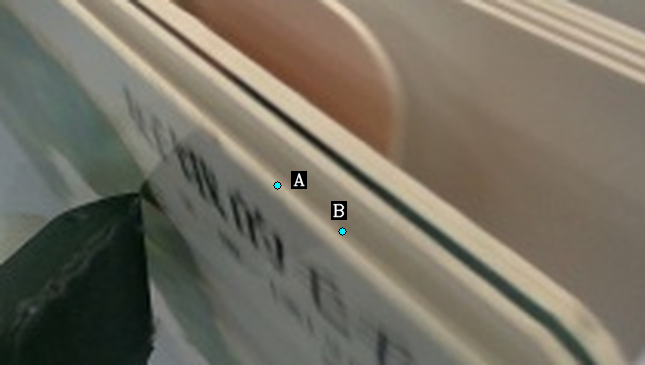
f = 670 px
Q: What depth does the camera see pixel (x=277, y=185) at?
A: 0.063m
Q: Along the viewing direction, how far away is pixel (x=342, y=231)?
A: 0.056m
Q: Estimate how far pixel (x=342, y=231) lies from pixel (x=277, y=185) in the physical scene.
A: 0.010m
